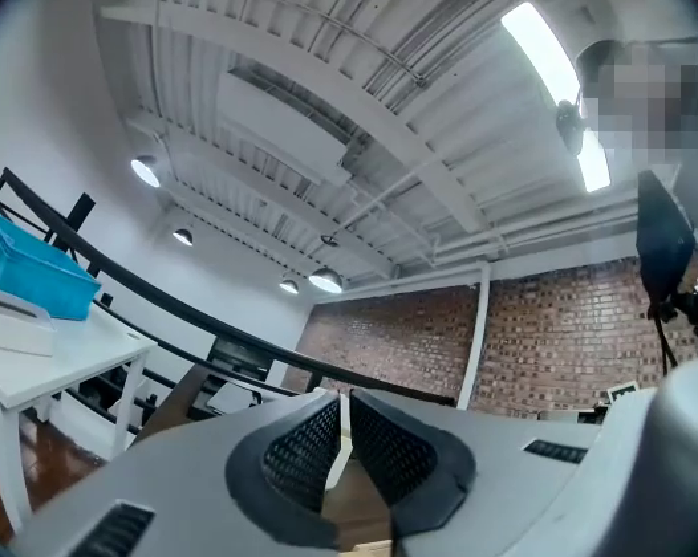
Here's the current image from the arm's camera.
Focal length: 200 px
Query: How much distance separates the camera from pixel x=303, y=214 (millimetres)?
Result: Around 3214 millimetres.
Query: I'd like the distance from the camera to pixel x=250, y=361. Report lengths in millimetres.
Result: 5743 millimetres.
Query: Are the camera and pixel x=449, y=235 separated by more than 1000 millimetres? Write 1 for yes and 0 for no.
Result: 1
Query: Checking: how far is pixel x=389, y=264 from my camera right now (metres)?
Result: Around 3.949 metres.
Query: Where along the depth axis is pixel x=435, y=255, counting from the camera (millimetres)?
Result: It's 2748 millimetres away.
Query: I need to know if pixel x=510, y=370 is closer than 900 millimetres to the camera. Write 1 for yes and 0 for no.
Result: 0
